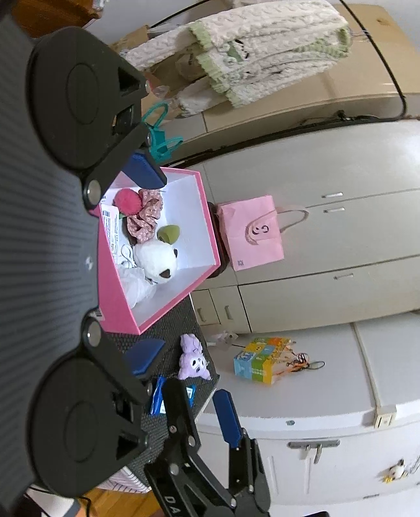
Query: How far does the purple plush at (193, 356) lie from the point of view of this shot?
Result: 49.4 cm.
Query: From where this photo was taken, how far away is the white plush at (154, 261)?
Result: 39.3 cm.
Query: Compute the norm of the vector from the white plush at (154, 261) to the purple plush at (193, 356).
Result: 23.6 cm.
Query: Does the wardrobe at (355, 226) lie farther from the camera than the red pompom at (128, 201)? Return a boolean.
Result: True
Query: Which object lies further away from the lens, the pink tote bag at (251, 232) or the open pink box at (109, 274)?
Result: The pink tote bag.
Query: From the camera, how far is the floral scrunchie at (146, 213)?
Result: 37.2 cm.
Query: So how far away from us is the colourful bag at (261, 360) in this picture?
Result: 101.4 cm.
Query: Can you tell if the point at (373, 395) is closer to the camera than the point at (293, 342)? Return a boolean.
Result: True
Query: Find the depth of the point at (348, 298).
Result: 118.0 cm.
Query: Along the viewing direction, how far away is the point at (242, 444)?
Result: 16.7 cm.
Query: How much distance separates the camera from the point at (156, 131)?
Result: 107.2 cm.
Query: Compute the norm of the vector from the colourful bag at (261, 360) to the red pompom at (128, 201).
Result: 90.7 cm.
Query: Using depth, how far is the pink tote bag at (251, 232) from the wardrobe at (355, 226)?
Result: 51.8 cm.
